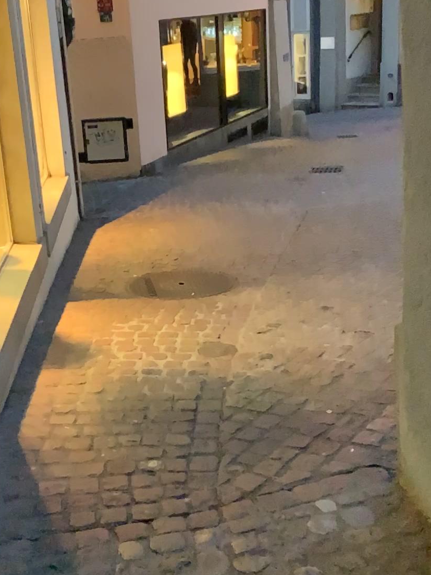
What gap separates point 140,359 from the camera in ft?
12.9

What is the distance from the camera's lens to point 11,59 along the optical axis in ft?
15.1

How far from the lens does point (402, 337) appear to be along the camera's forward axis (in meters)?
2.52

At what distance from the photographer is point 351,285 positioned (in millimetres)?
4803

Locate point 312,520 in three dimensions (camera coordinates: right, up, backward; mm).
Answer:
(286, -690, -2503)

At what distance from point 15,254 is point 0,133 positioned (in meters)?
0.69

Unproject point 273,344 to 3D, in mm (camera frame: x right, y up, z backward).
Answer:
(277, -273, -4010)

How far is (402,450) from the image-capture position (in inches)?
102

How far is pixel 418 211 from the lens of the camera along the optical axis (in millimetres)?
2279

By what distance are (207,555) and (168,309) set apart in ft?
7.90

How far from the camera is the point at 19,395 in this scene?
3.54 meters

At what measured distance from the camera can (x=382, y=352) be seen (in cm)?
370

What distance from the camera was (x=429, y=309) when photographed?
2286mm

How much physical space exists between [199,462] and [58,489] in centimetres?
50

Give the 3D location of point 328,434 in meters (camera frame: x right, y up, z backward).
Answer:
(0.40, -0.53, -3.03)
